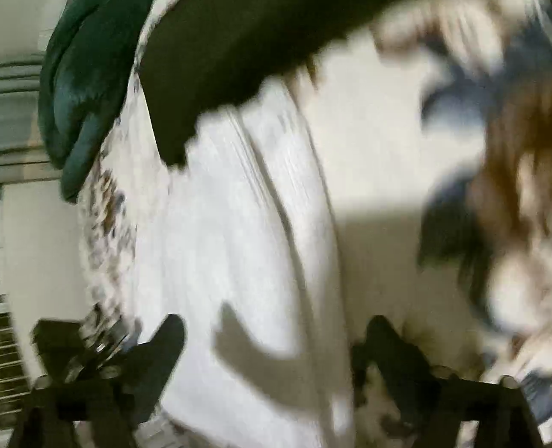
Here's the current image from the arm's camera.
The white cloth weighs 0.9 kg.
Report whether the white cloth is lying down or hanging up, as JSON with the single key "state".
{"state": "lying down"}
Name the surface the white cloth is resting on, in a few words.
Patterned fabric, cream with dark blue and brown
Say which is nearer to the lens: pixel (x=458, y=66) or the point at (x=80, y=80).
Pixel (x=458, y=66).
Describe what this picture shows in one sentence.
A blurry, tilted view from a gripper camera shows a white cloth lying on patterned fabric, with a dark green item and a teal item near the top and black gripper fingers at the bottom.
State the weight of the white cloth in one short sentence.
The white cloth weighs 0.9 kg.
